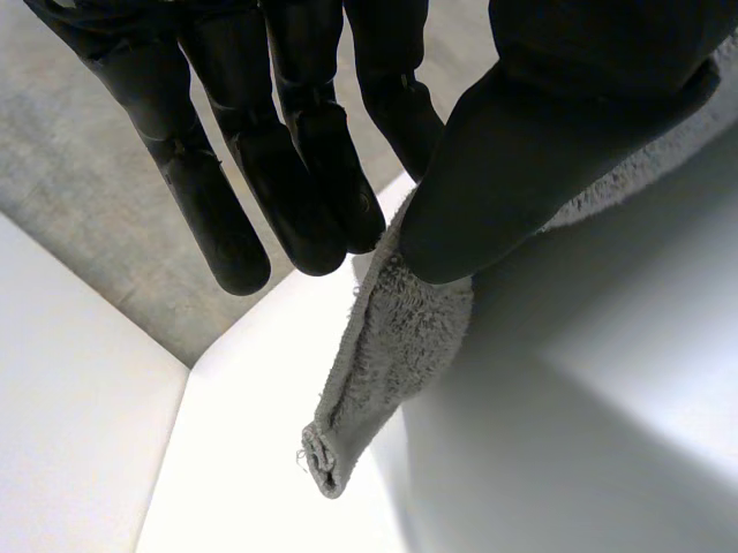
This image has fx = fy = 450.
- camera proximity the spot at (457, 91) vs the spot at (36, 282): spot at (36, 282)
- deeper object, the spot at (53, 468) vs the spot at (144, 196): spot at (144, 196)
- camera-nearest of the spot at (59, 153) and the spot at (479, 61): spot at (59, 153)
